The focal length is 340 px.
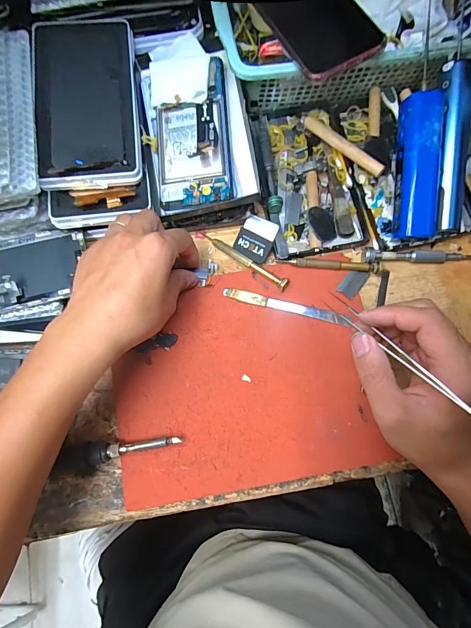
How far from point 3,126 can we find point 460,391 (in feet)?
1.341

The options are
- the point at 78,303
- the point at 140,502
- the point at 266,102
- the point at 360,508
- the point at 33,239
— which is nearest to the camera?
the point at 78,303

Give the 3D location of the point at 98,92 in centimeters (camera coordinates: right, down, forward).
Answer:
(-13.8, -22.2, 34.9)

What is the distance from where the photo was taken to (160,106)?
343mm

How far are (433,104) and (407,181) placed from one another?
0.067 meters

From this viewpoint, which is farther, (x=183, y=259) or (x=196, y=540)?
(x=196, y=540)

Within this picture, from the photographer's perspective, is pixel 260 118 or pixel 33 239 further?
pixel 260 118

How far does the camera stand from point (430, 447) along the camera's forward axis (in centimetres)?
23.7

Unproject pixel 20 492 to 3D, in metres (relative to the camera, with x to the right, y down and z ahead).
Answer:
(-0.137, 0.113, 0.211)

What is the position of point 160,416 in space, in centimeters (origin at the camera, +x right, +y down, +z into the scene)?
(-7.0, 9.7, 31.8)

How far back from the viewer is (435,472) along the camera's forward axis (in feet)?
0.817

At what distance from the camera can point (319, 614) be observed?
11.03 inches

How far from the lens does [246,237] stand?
357mm

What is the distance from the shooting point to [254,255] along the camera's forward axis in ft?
1.160

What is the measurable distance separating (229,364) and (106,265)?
0.472ft

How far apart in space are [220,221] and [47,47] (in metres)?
0.239

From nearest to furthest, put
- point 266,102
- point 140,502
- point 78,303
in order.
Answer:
point 78,303 → point 140,502 → point 266,102

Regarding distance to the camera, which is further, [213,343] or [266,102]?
[266,102]

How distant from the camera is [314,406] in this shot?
32.0cm

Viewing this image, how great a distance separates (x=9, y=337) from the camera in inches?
13.60

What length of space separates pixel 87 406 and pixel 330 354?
240mm

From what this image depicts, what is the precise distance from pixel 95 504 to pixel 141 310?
0.622 ft

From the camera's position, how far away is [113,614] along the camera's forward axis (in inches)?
16.32
